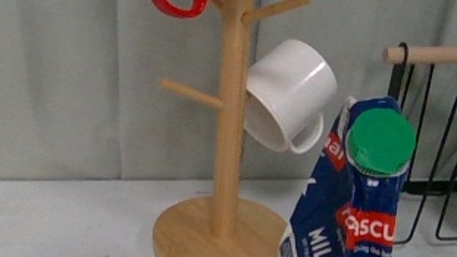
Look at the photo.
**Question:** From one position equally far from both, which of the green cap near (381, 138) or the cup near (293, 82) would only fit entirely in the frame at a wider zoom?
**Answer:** the cup

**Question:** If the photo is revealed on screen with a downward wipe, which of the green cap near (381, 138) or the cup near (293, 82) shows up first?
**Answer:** the cup

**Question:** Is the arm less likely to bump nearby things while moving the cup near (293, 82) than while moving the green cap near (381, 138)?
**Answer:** no

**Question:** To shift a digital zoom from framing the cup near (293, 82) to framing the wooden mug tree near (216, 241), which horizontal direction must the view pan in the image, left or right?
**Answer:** left

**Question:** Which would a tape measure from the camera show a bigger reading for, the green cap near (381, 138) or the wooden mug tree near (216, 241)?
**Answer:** the wooden mug tree

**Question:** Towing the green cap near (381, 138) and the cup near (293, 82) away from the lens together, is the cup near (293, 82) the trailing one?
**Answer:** no

